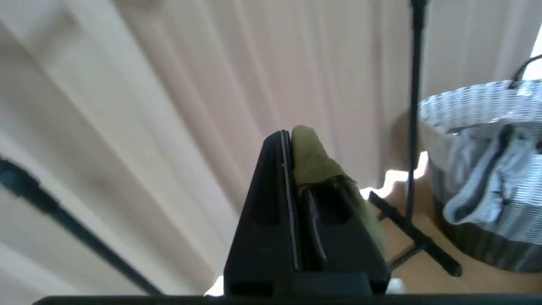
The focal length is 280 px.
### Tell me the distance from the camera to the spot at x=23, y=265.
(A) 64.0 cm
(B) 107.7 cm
A

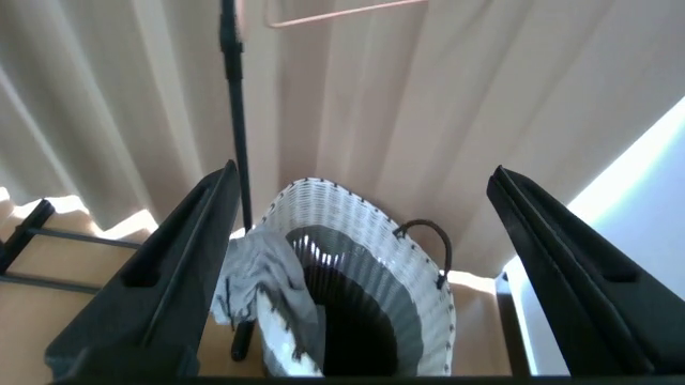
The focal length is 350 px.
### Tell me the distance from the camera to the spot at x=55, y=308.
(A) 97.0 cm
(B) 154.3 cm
A

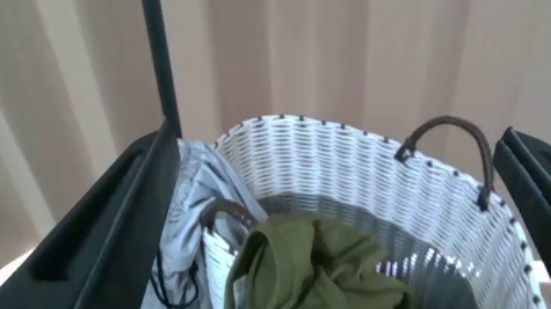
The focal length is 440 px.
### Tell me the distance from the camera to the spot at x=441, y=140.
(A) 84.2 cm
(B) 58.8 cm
A

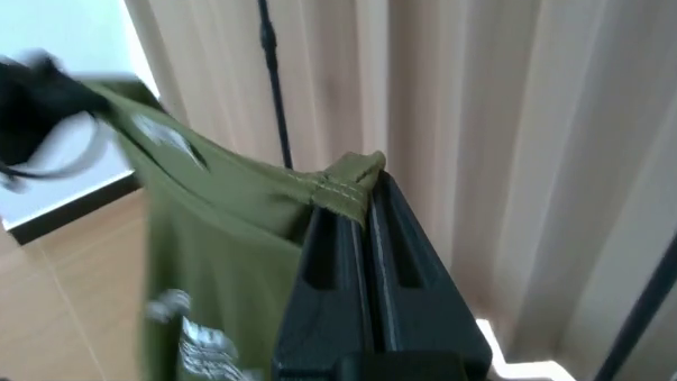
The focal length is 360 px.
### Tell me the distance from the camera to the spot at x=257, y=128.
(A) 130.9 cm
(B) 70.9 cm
A

